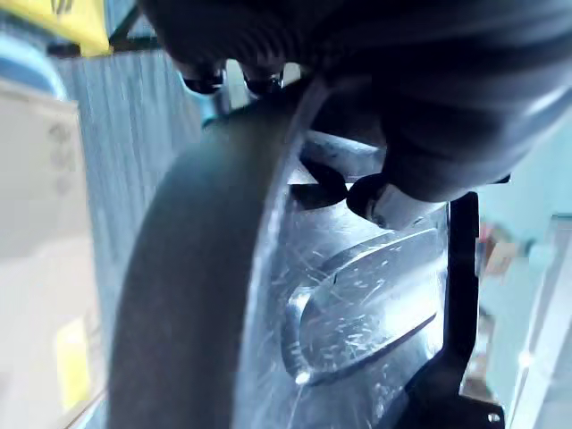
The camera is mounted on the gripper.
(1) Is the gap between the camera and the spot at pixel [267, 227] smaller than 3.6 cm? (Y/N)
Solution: N.
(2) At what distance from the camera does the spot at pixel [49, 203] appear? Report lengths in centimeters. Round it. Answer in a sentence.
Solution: It's 31 cm away.
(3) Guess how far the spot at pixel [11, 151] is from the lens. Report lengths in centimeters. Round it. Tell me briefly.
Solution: Close to 27 cm.
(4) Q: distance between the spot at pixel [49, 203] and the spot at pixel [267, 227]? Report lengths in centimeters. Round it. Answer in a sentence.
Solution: The distance is about 37 cm.
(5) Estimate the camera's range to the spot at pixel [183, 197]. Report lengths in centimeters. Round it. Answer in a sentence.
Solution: That's 7 cm.
